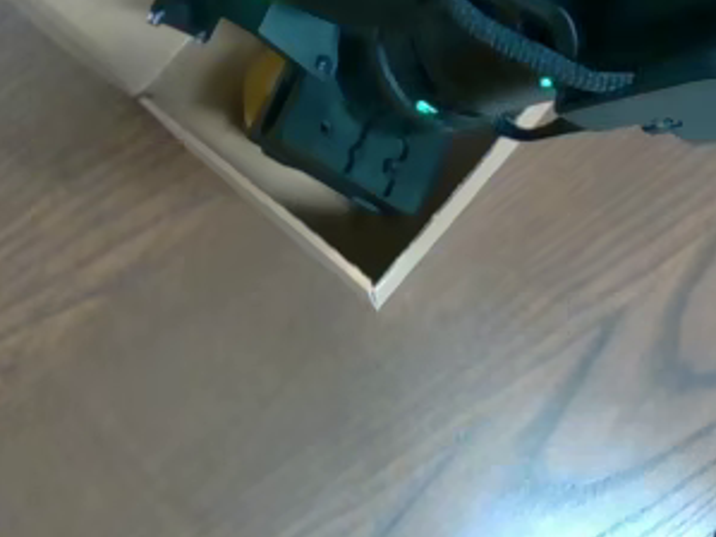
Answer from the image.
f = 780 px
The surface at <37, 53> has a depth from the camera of 45 centimetres.
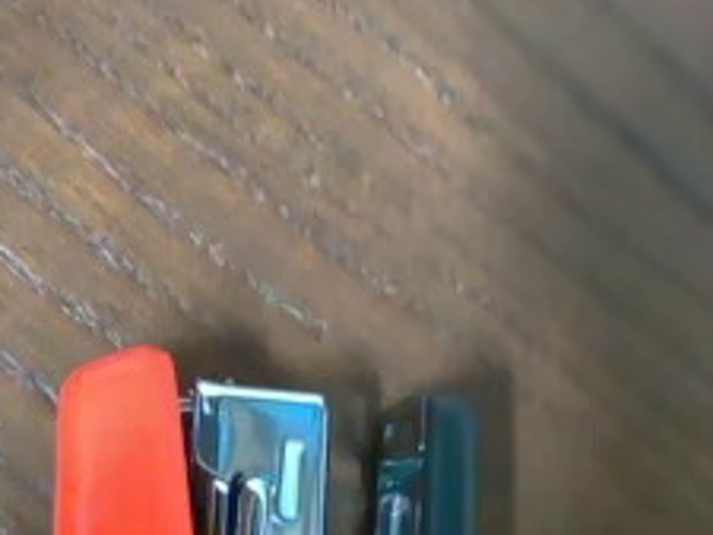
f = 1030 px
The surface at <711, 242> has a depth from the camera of 13 centimetres.
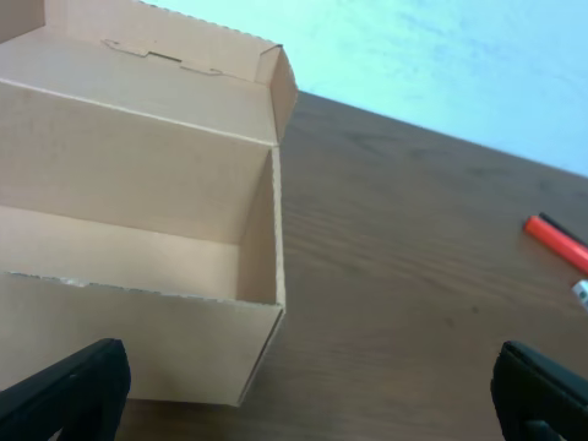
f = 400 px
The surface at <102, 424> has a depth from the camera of 9 centimetres.
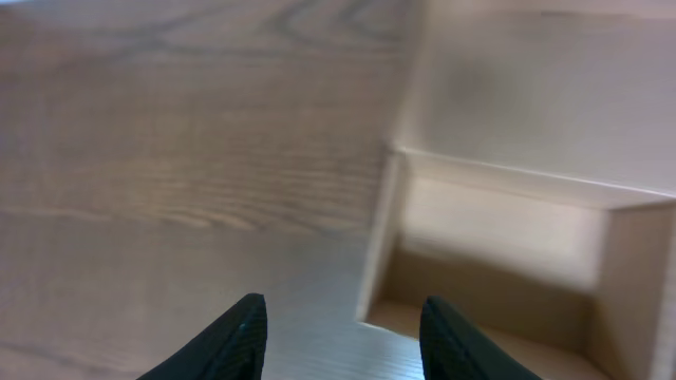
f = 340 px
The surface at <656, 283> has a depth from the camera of 23 centimetres.
